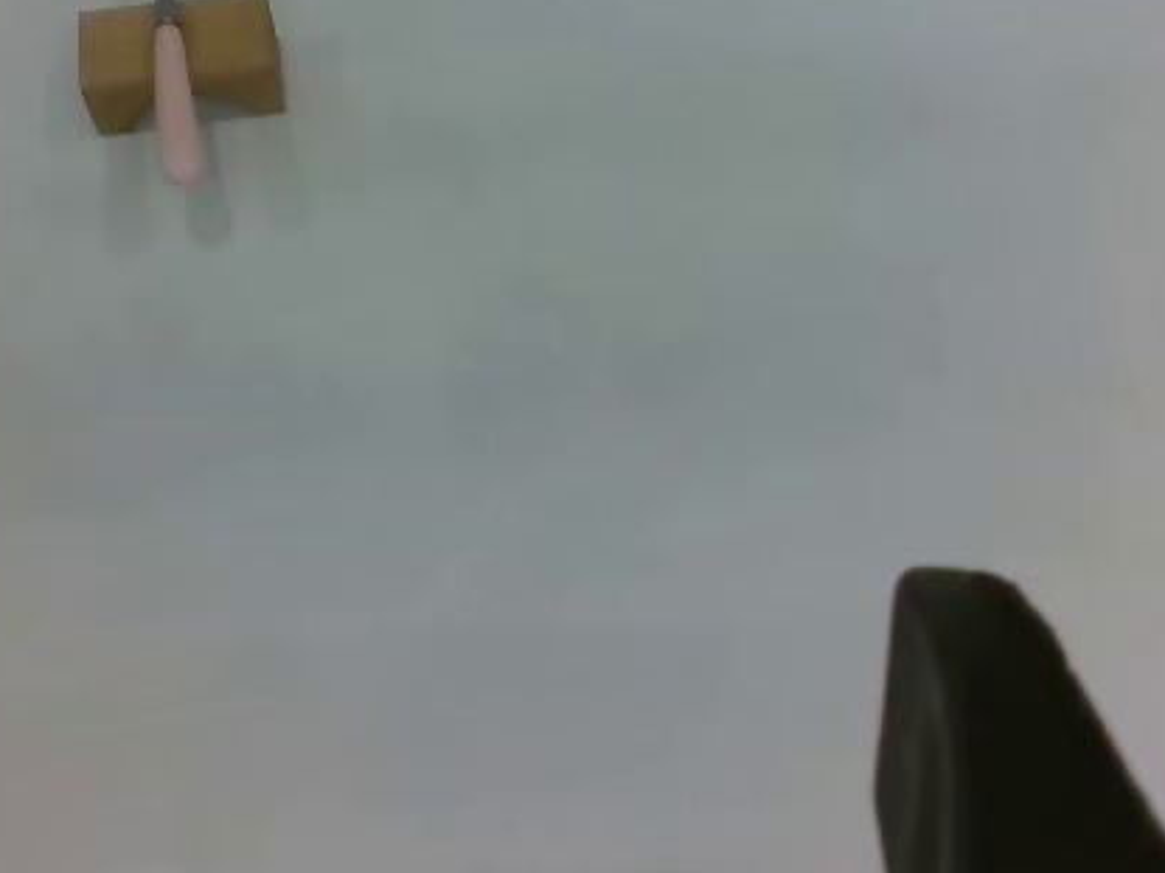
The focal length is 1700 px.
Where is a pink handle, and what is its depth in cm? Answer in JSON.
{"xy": [178, 122], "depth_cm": 51.5}
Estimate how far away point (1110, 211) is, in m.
0.523
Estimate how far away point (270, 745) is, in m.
0.446
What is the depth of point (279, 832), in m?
0.435
